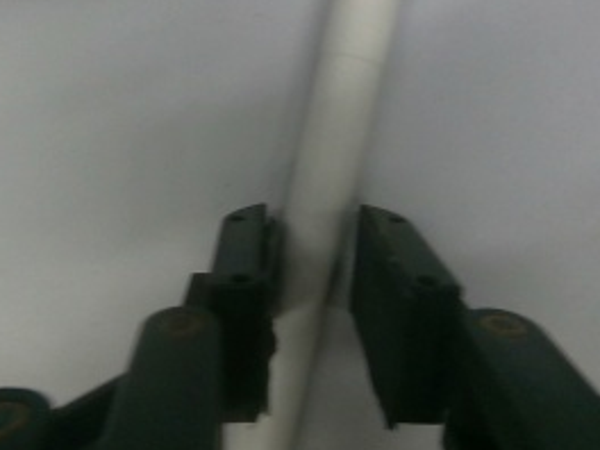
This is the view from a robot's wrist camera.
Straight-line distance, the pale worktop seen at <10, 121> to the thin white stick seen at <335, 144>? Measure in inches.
3.0
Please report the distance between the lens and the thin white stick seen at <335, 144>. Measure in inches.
4.2
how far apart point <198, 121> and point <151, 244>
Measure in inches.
1.2
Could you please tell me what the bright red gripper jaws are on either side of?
The jaws are black, around a white stick.
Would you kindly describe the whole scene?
Two dark gripper jaws reach in from the bottom of the photo, one on each side of a long white stick-like object. The object runs from the top edge to the bottom edge at a slight slant, over a plain, pale grey surface. The picture is rather blurry and dim.
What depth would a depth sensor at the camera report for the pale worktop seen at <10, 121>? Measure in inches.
4.3
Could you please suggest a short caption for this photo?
Gripper jaws around a white stick
